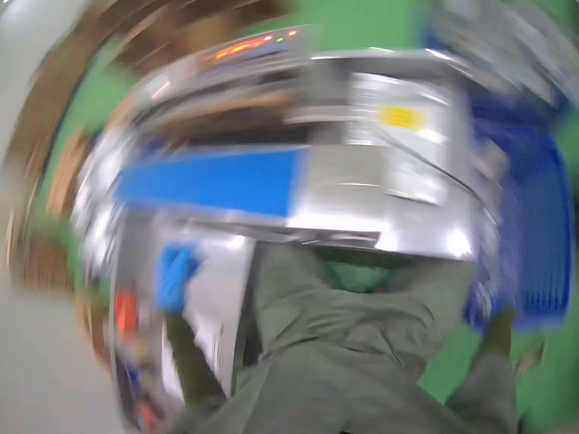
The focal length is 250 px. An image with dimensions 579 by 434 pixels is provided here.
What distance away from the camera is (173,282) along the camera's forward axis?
0.376 meters

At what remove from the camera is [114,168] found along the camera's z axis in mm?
732

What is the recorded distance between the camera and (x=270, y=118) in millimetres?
445

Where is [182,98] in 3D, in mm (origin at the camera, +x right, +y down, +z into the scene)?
(-238, -263, 459)

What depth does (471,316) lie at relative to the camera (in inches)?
17.67

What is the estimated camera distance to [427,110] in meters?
0.503

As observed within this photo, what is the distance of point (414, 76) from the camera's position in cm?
49.5

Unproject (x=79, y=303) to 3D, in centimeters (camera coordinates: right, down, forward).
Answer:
(-186.8, 77.0, 146.4)

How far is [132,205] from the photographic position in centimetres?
70.9

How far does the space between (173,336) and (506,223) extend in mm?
1096

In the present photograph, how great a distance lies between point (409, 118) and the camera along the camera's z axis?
507 millimetres

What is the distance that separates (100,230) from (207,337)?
23.85 inches

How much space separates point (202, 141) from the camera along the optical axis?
27.89 inches

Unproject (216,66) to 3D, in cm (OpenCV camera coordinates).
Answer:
(-14.7, -30.1, 40.6)

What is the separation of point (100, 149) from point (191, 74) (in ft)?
2.359
